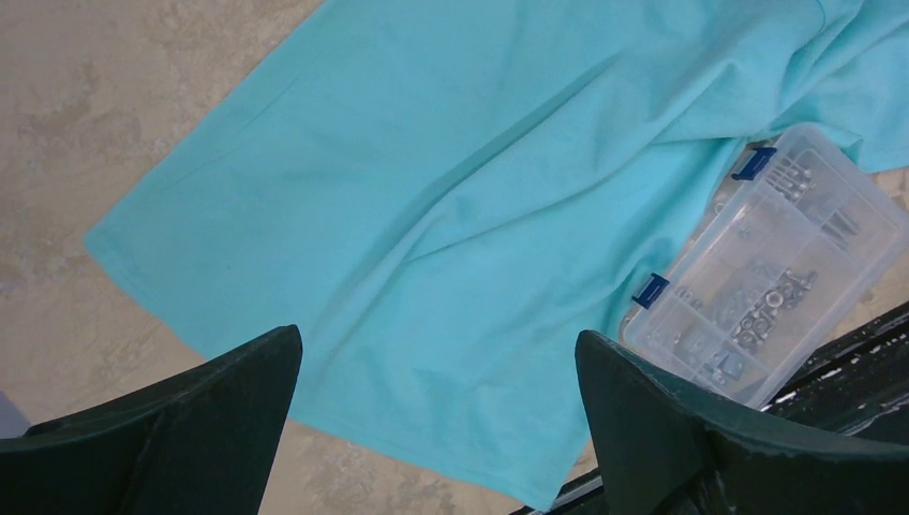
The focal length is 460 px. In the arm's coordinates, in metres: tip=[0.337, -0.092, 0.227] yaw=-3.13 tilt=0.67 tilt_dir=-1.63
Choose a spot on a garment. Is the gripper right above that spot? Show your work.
Garment: pixel (440, 185)
Where the gripper would land: (433, 244)
Offset right in the picture ≈ 0.005 m
Offset up in the picture ≈ 0.044 m
Picture right, in the arm's axes = (cos(yaw), sin(yaw)) = (cos(-3.13), sin(-3.13)) = (-1.000, -0.012)
Picture up, in the arm's axes = (-sin(yaw), cos(yaw)) = (0.012, -1.000)
Move = offset right × picture right + offset up × picture up = 0.005 × (-1.000, -0.012) + 0.044 × (0.012, -1.000) = (-0.004, -0.044) m
New position = tip + move = (0.337, -0.092) + (-0.004, -0.044) = (0.333, -0.136) m
Distance to move = √((-0.004)² + (-0.044)²) = 0.044 m
Lined up (within 0.02 m)? 0.044 ≥ 0.02, so no
